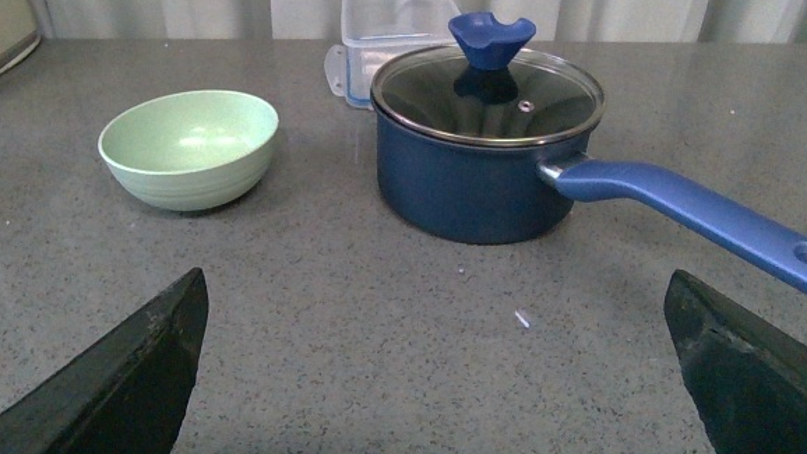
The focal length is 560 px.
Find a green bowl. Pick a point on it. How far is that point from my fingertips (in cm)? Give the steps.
Where the fingertips would meet: at (424, 284), depth ≈ 10.0 cm
Green bowl: at (191, 148), depth ≈ 48.8 cm
Ahead = object depth − fingertip depth = 48.8 − 10.0 = 38.8 cm
Right of the fingertips ≈ -17.4 cm
Down from the fingertips ≈ -3.2 cm
Straight-line distance = √(ahead² + right² + down²) = √(38.8² + (-17.4)² + (-3.2)²) = 42.6 cm
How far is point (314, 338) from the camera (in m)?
0.326
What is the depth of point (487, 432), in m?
0.276
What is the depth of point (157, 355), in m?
0.080
